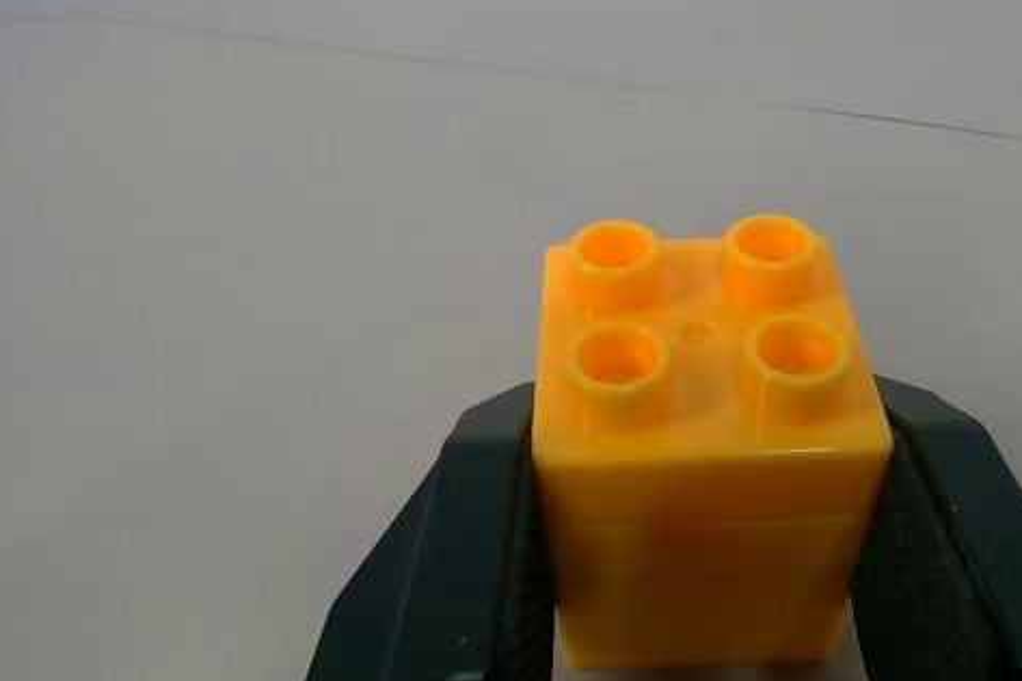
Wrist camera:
### Estimate the actual length of the orange cube. Tell me briefly.
It measures roughly 4.6 cm.

### the orange cube, width
Tell me briefly.
roughly 3.1 cm

### What distance is the orange cube from the camera at? Tell me briefly.
I'd say 7.3 cm.

